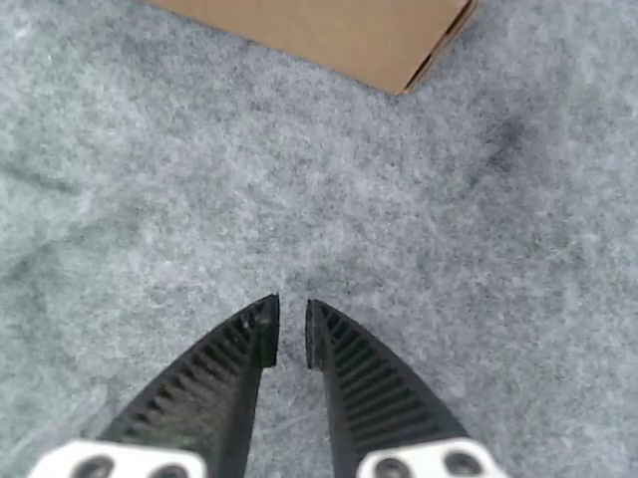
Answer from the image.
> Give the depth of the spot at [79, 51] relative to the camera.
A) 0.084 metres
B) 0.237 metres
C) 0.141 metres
C)
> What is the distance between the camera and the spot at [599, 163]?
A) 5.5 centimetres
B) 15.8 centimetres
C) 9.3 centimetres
B)
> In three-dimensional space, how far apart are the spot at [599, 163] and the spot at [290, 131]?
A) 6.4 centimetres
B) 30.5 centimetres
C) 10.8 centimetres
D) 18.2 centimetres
C)
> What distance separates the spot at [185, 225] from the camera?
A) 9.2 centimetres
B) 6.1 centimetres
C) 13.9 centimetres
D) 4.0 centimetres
C)
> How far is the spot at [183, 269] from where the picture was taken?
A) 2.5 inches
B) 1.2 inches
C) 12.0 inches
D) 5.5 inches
D)
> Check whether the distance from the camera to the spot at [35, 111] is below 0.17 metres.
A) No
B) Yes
B)
